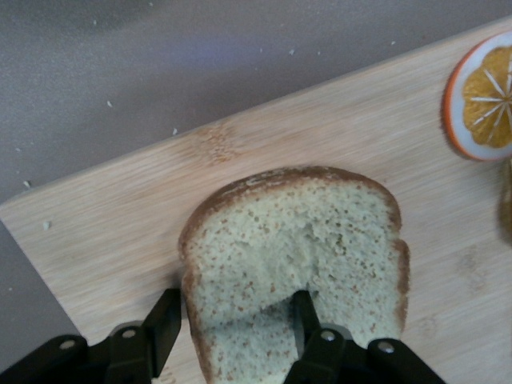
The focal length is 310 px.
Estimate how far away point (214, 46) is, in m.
0.138
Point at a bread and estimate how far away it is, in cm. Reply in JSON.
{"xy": [283, 231], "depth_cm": 14.1}
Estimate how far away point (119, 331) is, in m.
0.114
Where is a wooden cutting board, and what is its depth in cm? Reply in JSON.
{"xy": [106, 258], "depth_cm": 14.5}
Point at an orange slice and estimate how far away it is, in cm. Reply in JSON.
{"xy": [477, 106], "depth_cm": 14.6}
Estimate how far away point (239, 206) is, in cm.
13.6
